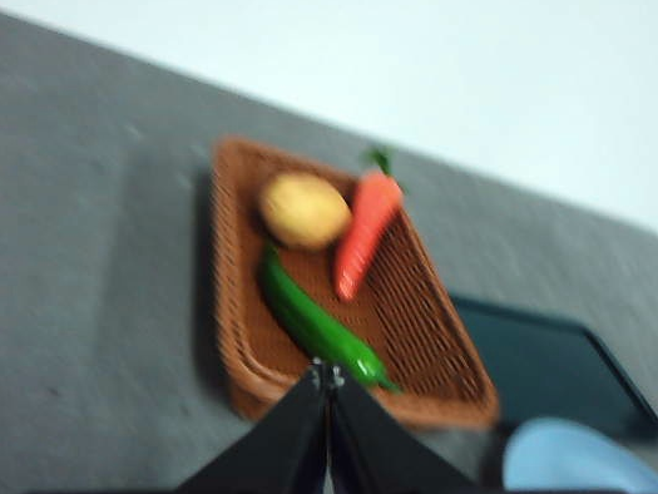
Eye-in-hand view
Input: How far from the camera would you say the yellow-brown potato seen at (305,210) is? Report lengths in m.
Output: 0.484 meters
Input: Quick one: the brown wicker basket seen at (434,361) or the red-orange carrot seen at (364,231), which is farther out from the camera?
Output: the red-orange carrot
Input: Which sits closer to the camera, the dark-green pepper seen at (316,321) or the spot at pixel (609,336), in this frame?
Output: the dark-green pepper seen at (316,321)
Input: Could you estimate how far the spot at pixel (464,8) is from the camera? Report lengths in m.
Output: 0.763 meters
